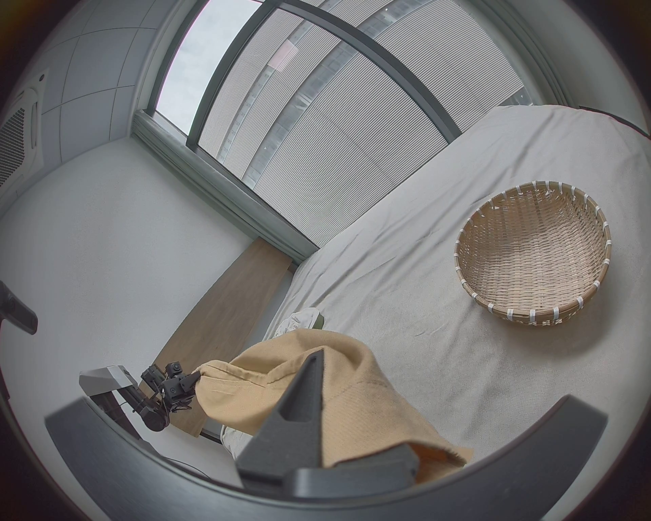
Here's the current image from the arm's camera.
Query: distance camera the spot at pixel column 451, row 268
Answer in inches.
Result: Around 14.1in.
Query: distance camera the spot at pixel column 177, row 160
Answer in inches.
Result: Around 45.5in.
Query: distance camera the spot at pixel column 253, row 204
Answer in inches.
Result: Around 54.0in.
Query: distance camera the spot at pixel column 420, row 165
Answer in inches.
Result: Around 41.1in.
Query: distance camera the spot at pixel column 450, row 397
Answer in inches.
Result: Around 7.6in.
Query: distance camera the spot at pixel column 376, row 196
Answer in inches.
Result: Around 49.5in.
